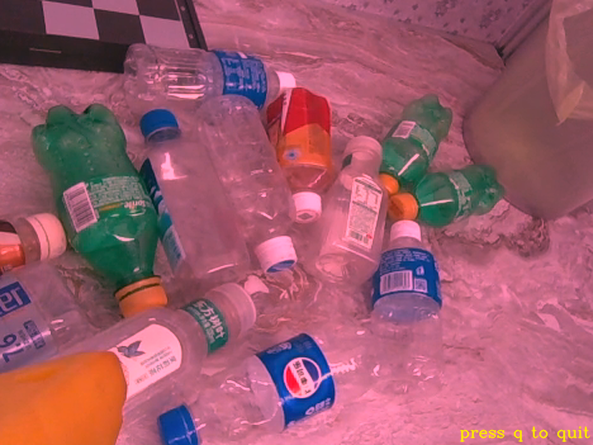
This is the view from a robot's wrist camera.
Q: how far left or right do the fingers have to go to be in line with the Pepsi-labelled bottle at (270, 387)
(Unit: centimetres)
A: left by 6.5
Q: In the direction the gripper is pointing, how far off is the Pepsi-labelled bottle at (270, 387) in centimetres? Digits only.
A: 17.1
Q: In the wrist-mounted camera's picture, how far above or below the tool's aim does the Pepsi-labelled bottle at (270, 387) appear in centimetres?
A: down by 18.7
